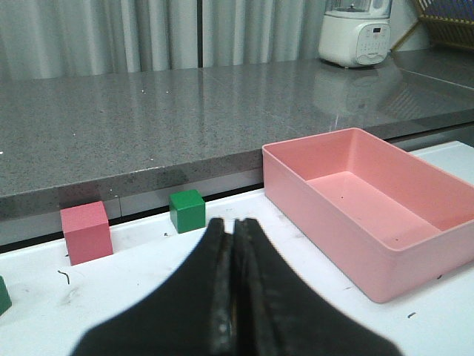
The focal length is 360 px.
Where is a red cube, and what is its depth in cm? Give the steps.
Position in the image: (86, 229)
Edge pixels: (81, 206), (92, 259)
Span in pixels = sqrt((92 - 81)**2 + (259 - 206)**2) = 54 px
Actual span ~ 8.0 cm
Distance from the camera = focal length * actual span / span in pixels = 360 * 8.0 / 54 = 53.3 cm
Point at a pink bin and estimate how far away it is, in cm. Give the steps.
Position in the image: (390, 218)
Edge pixels: (314, 136), (450, 270)
Span in pixels = sqrt((450 - 314)**2 + (270 - 136)**2) = 191 px
Actual span ~ 31.7 cm
Distance from the camera = focal length * actual span / span in pixels = 360 * 31.7 / 191 = 59.7 cm
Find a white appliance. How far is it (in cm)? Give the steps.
Position in the image: (354, 40)
Edge pixels: (321, 33), (389, 33)
Span in pixels = 389 - 321 = 68 px
Actual span ~ 22.4 cm
Distance from the camera = focal length * actual span / span in pixels = 360 * 22.4 / 68 = 118.6 cm
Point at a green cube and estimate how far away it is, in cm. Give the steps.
Position in the image: (187, 204)
Edge pixels: (184, 192), (191, 230)
Span in pixels = sqrt((191 - 184)**2 + (230 - 192)**2) = 39 px
Actual span ~ 6.5 cm
Distance from the camera = focal length * actual span / span in pixels = 360 * 6.5 / 39 = 60.0 cm
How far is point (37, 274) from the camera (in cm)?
51.1
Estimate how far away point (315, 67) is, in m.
1.29
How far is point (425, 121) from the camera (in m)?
0.88
